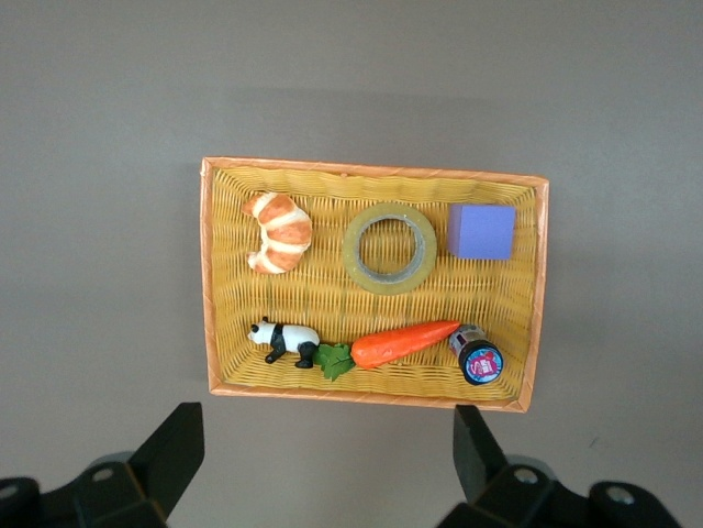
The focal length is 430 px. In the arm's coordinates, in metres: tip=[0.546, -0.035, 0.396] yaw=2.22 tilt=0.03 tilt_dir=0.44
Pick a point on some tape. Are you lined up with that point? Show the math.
Tape: at (403, 281)
Spot straight below the gripper: (349, 280)
Gap right in the picture ≈ 0.065 m
Gap up in the picture ≈ 0.005 m
Picture right, in the arm's axes = (cos(yaw), sin(yaw)) = (cos(2.22), sin(2.22)) = (-0.605, 0.797)
Picture up, in the arm's axes = (-sin(yaw), cos(yaw)) = (-0.797, -0.605)
Move = gap right × picture right + gap up × picture up = 0.065 × (-0.605, 0.797) + 0.005 × (-0.797, -0.605) = (-0.043, 0.049) m
Target = tip + move = (0.546, -0.035) + (-0.043, 0.049) = (0.503, 0.014) m
Length of the move = √((-0.043)² + 0.049²) = 0.065 m
Lined up (within 0.02 m)? 0.065 ≥ 0.02, so no
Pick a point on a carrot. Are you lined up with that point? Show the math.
Carrot: at (377, 349)
Spot straight below the gripper: (349, 280)
Gap right in the picture ≈ 0.034 m
Gap up in the picture ≈ -0.084 m
Picture right, in the arm's axes = (cos(yaw), sin(yaw)) = (cos(2.22), sin(2.22)) = (-0.605, 0.797)
Picture up, in the arm's axes = (-sin(yaw), cos(yaw)) = (-0.797, -0.605)
Move = gap right × picture right + gap up × picture up = 0.034 × (-0.605, 0.797) + (-0.084) × (-0.797, -0.605) = (0.046, 0.078) m
Target = tip + move = (0.546, -0.035) + (0.046, 0.078) = (0.592, 0.043) m
Length of the move = √(0.046² + 0.078²) = 0.091 m
Lined up (within 0.02 m)? 0.091 ≥ 0.02, so no
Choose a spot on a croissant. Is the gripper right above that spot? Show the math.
Croissant: at (287, 224)
Spot straight below the gripper: (349, 280)
Gap right in the picture ≈ -0.070 m
Gap up in the picture ≈ 0.073 m
Picture right, in the arm's axes = (cos(yaw), sin(yaw)) = (cos(2.22), sin(2.22)) = (-0.605, 0.797)
Picture up, in the arm's axes = (-sin(yaw), cos(yaw)) = (-0.797, -0.605)
Move = gap right × picture right + gap up × picture up = -0.070 × (-0.605, 0.797) + 0.073 × (-0.797, -0.605) = (-0.016, -0.100) m
Target = tip + move = (0.546, -0.035) + (-0.016, -0.100) = (0.530, -0.135) m
Length of the move = √((-0.016)² + (-0.100)²) = 0.101 m
Lined up (within 0.02 m)? 0.101 ≥ 0.02, so no
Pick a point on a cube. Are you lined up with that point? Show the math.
Cube: at (481, 230)
Spot straight below the gripper: (349, 280)
Gap right in the picture ≈ 0.153 m
Gap up in the picture ≈ 0.064 m
Picture right, in the arm's axes = (cos(yaw), sin(yaw)) = (cos(2.22), sin(2.22)) = (-0.605, 0.797)
Picture up, in the arm's axes = (-sin(yaw), cos(yaw)) = (-0.797, -0.605)
Move = gap right × picture right + gap up × picture up = 0.153 × (-0.605, 0.797) + 0.064 × (-0.797, -0.605) = (-0.144, 0.083) m
Target = tip + move = (0.546, -0.035) + (-0.144, 0.083) = (0.402, 0.048) m
Length of the move = √((-0.144)² + 0.083²) = 0.166 m
Lined up (within 0.02 m)? 0.166 ≥ 0.02, so no
